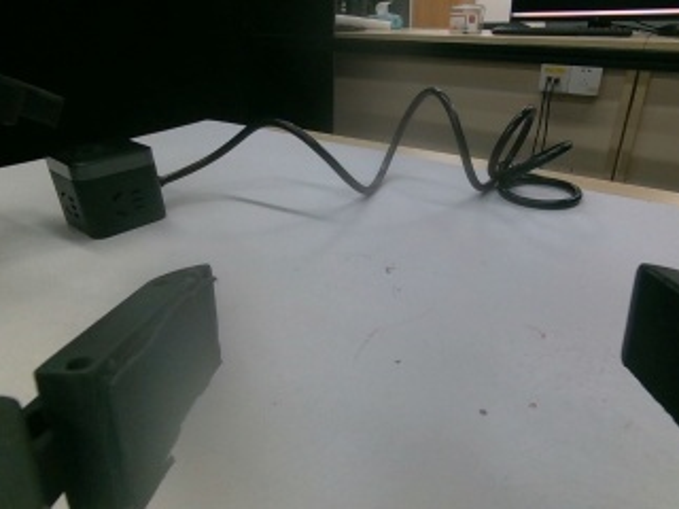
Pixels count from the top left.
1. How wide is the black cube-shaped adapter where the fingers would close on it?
~8 centimetres
